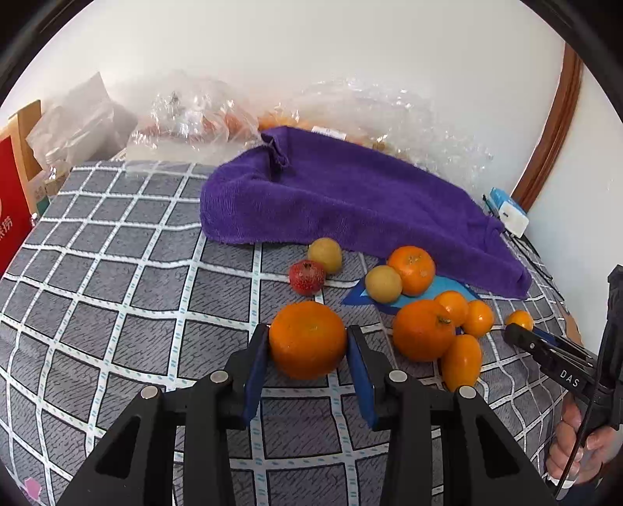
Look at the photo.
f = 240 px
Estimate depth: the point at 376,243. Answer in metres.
Around 0.191 m.

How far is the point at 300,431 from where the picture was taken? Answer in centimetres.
About 9.6 cm from the camera.

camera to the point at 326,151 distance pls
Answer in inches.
12.4 in or so.

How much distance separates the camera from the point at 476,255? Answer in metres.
Looks like 0.193 m.

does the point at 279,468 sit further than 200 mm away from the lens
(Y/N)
N

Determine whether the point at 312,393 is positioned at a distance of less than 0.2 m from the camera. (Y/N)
Y

